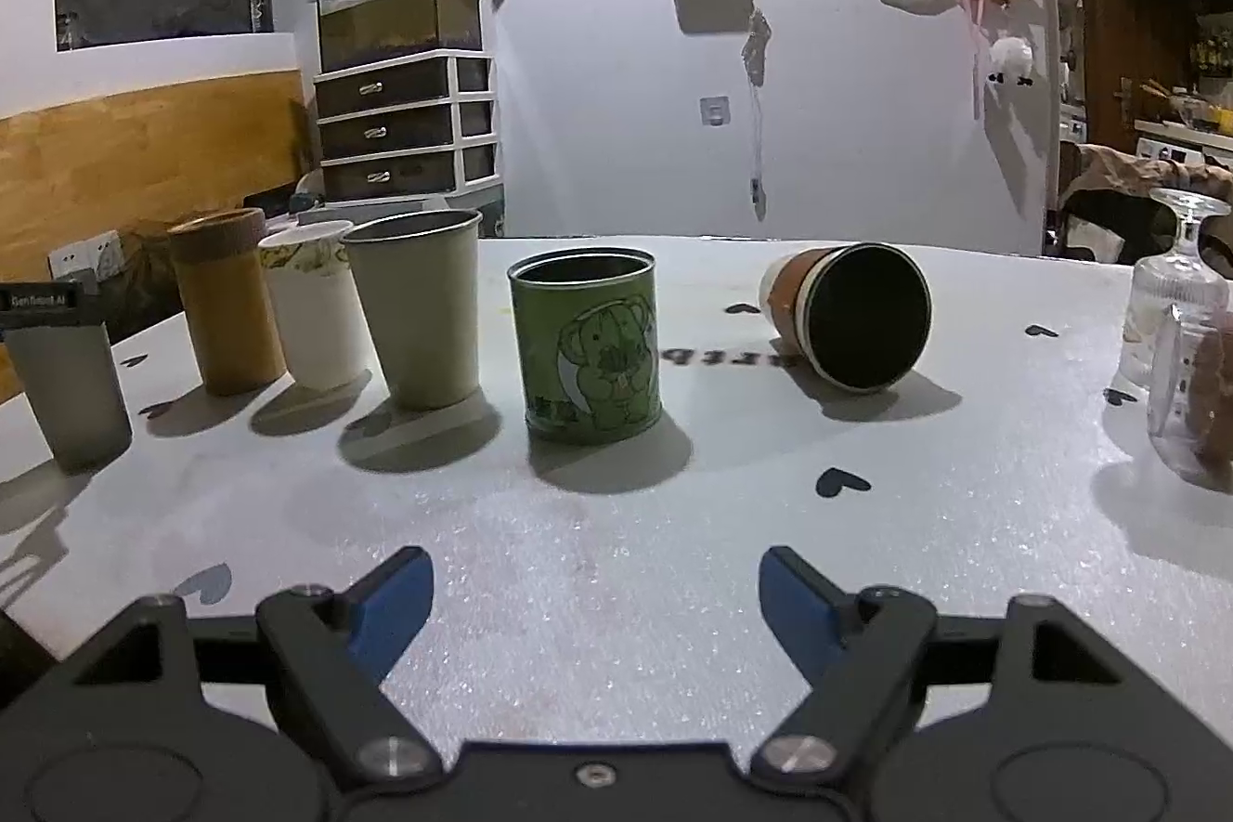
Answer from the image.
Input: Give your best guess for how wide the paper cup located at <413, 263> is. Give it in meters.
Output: 0.063 meters
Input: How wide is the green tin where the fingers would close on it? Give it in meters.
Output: 0.066 meters
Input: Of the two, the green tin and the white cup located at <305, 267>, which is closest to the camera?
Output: The green tin
